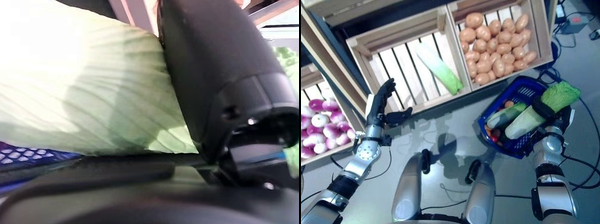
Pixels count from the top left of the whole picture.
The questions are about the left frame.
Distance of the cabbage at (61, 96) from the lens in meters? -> 0.095
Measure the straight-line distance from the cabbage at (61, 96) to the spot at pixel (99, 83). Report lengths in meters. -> 0.020
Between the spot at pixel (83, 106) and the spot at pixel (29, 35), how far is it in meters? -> 0.044
